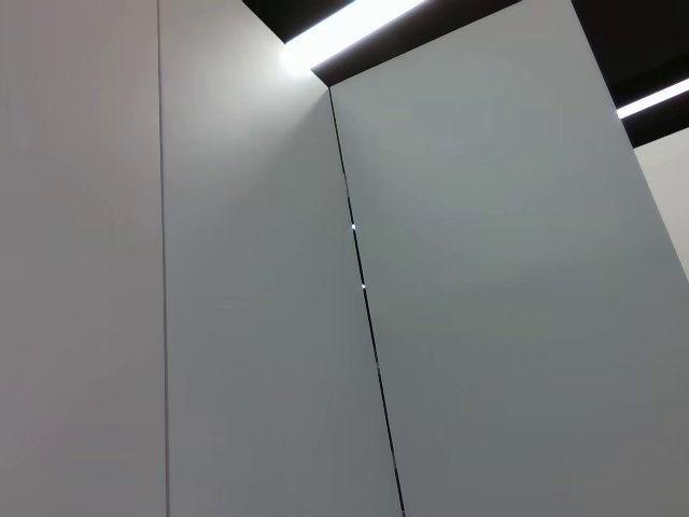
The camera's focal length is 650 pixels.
At what distance from the camera does the point at x=113, y=247 appear?
Options: 93.1 centimeters | 32.2 centimeters | 158.4 centimeters | 54.8 centimeters
54.8 centimeters
Which one is farther, camera-wise: the point at x=350, y=84 or the point at x=172, y=261?
Options: the point at x=350, y=84 | the point at x=172, y=261
the point at x=350, y=84
The point at x=223, y=401 — depth?
Options: 35.5 centimeters | 62.1 centimeters
62.1 centimeters
